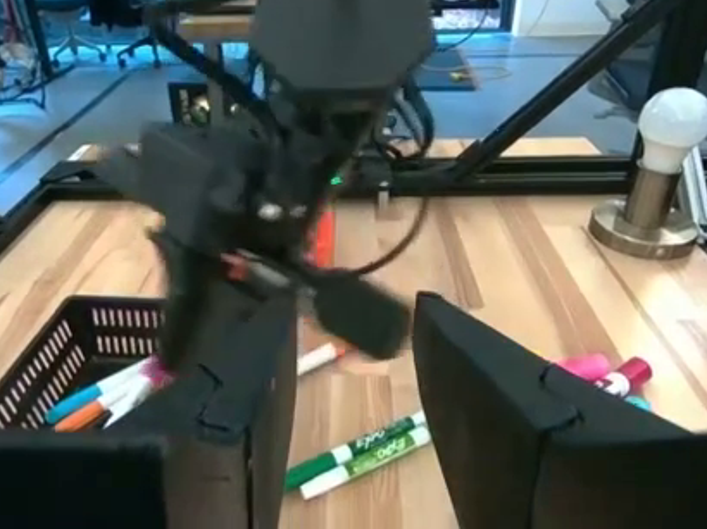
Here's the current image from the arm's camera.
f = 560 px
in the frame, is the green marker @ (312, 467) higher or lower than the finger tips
lower
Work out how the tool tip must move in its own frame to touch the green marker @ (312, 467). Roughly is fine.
1 cm left / 20 cm down / 17 cm forward
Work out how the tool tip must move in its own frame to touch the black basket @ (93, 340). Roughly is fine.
18 cm left / 18 cm down / 28 cm forward
